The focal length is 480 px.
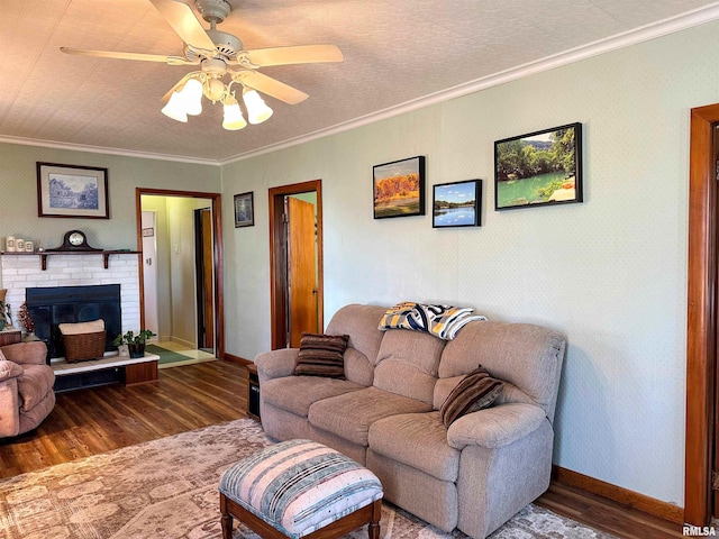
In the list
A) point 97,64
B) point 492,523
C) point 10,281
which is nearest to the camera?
point 492,523

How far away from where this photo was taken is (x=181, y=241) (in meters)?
7.26

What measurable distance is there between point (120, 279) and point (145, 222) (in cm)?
228

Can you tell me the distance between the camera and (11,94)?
135 inches

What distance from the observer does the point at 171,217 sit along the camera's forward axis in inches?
294

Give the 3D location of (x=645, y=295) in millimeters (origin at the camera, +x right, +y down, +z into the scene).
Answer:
(1524, 141, 2576)

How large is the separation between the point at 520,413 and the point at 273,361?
1.91 meters

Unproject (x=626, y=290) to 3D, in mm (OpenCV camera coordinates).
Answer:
(1461, 114, 2646)

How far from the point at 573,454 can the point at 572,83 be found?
221 centimetres

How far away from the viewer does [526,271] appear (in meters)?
3.11

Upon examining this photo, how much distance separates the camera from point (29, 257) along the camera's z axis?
4.86 m

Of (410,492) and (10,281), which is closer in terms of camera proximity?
(410,492)

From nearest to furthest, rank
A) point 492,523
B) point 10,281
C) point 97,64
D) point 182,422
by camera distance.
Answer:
point 492,523, point 97,64, point 182,422, point 10,281

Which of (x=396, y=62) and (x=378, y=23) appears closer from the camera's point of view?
(x=378, y=23)

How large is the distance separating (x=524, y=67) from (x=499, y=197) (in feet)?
2.65

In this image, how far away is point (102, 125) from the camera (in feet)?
14.0

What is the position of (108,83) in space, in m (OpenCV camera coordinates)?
(-1.66, -1.23, 3.20)

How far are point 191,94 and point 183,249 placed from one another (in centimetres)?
534

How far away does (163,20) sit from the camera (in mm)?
2309

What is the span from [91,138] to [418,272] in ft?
11.6

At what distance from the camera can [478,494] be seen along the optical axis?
226 centimetres

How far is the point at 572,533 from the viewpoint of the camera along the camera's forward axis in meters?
2.39
